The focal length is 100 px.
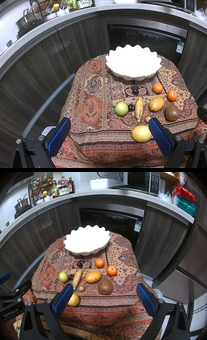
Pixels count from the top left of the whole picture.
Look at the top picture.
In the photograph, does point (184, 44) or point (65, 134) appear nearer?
point (65, 134)

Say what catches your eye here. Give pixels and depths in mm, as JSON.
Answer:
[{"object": "lemon", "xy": [141, 133], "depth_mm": 227}, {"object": "green apple", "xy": [121, 108], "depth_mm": 305}, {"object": "banana", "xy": [139, 108], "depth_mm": 307}]

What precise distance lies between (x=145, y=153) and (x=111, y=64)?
417mm

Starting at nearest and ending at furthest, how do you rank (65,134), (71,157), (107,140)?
(65,134), (71,157), (107,140)

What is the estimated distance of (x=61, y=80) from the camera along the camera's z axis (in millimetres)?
575

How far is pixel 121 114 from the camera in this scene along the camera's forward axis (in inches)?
12.08

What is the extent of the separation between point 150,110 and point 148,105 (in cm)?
2.7

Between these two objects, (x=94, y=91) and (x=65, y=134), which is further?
(x=94, y=91)

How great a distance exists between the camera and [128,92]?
394mm

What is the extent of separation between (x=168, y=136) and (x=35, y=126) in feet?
2.247

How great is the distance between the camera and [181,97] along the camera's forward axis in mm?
312

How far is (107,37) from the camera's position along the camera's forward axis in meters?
0.759

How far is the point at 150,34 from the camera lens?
520mm

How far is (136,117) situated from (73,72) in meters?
0.516

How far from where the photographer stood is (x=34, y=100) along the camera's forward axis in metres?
0.438

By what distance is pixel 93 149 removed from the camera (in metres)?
0.253

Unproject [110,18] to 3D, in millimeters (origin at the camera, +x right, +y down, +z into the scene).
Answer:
(44, -512, 601)

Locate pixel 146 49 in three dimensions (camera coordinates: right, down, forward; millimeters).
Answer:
(251, -209, 491)
